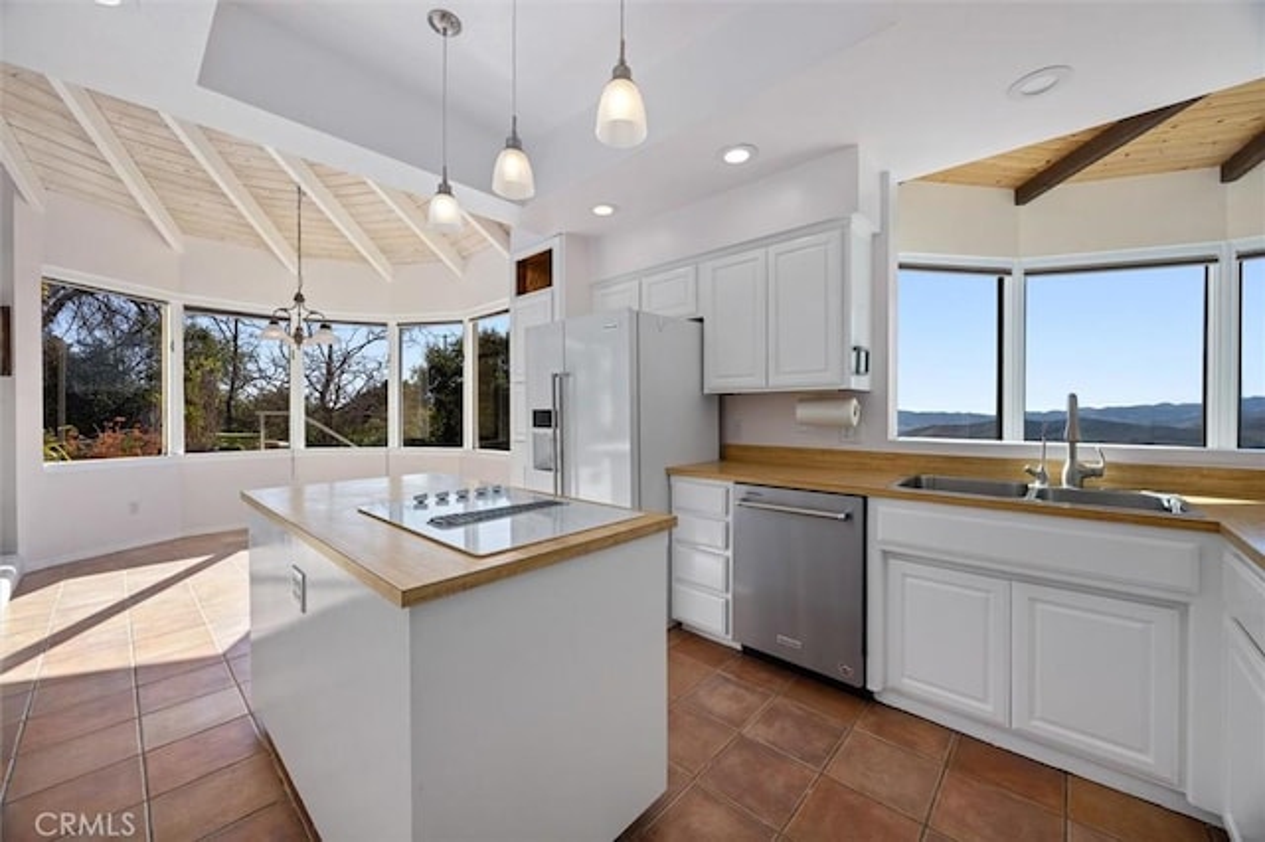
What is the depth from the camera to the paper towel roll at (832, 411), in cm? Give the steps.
Edge pixels: (794, 415), (861, 412)
True span across the view: about 36.4 cm
Apparent span = sqrt((861 - 794)^2 + (415 - 412)^2) = 67 px
Focal length: about 520 px
Distance from the camera = focal length * true span / apparent span = 520 * 36.4 / 67 = 282.5 cm
